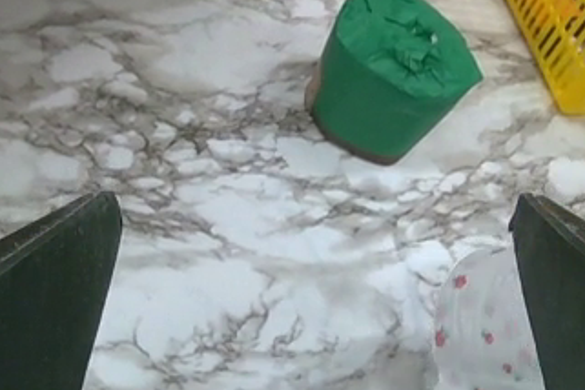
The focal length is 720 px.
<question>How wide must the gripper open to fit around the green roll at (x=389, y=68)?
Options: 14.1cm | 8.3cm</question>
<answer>14.1cm</answer>
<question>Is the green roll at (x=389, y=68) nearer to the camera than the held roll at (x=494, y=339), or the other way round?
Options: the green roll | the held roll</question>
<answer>the held roll</answer>
